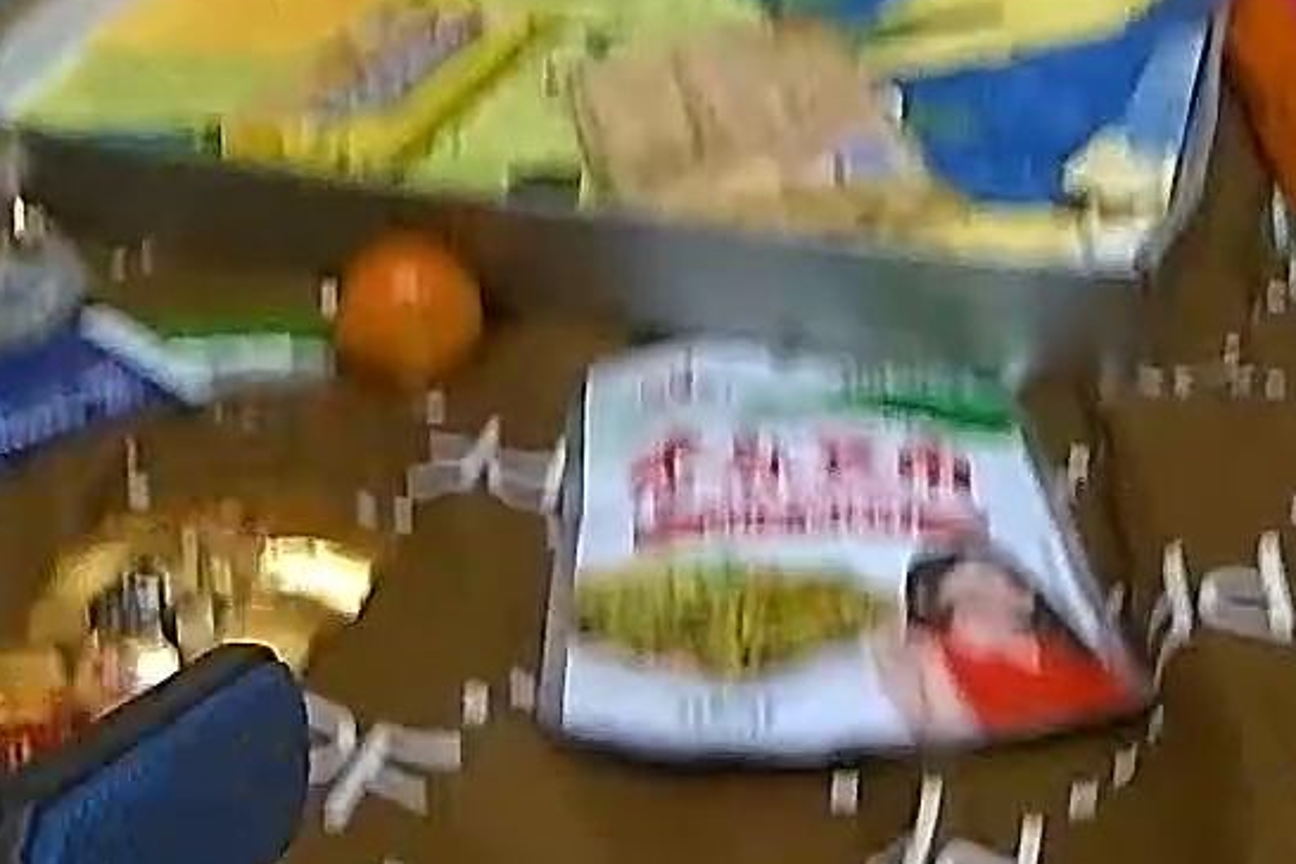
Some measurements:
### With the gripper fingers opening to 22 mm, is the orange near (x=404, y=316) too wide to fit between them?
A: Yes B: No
A

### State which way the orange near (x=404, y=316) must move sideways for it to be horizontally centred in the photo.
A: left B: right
B

